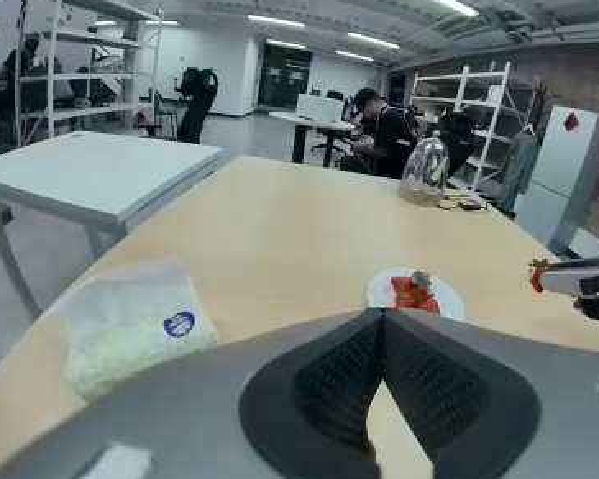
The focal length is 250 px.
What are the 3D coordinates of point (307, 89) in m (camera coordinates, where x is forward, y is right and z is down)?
(4.824, 0.025, -3.215)

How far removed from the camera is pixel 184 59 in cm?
507.3

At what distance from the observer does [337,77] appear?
15.212 ft

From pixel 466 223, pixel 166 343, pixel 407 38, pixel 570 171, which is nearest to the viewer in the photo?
pixel 166 343

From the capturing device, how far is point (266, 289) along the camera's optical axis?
0.37 meters

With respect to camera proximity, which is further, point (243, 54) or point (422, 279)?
point (243, 54)

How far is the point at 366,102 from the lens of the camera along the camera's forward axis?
1.61m

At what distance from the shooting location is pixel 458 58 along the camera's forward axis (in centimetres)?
336.9

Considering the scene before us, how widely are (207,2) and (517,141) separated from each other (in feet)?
21.45

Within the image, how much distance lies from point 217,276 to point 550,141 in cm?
285.0

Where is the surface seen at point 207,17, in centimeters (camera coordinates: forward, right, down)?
(451.5, -254.2, -490.8)

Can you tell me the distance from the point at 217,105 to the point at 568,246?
7.17m

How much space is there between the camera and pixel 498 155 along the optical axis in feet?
9.09

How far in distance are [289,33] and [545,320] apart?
6098mm

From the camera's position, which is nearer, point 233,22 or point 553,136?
point 553,136

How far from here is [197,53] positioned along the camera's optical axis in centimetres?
499.1

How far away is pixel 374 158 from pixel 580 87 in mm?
2770

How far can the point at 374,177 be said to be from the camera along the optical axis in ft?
2.95

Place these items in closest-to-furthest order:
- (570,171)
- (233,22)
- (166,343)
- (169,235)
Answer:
1. (166,343)
2. (169,235)
3. (570,171)
4. (233,22)

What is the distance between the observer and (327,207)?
632 mm

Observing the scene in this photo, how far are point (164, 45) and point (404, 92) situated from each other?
581.8cm

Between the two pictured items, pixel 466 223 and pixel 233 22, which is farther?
pixel 233 22

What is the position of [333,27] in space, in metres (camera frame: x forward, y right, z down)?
(4.077, 0.440, -4.444)
